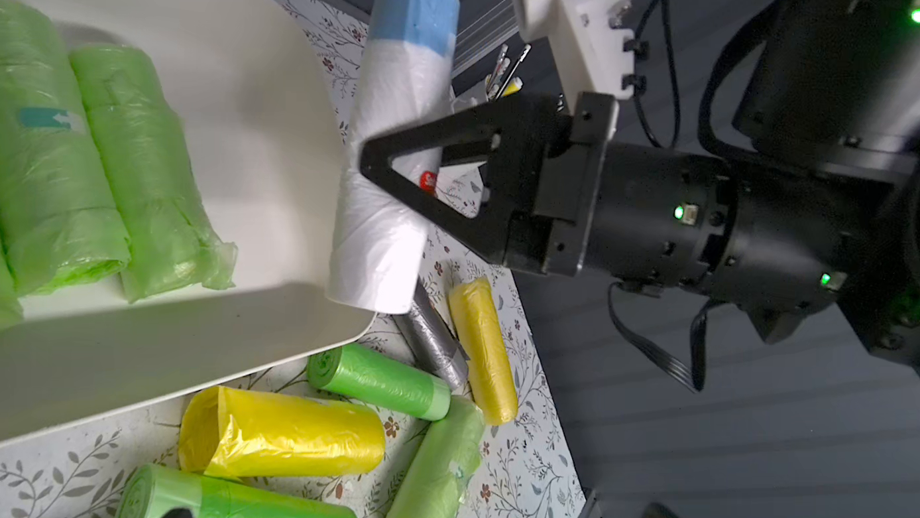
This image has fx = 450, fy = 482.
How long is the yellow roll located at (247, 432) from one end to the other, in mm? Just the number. 142
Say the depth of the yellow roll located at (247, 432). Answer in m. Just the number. 0.257
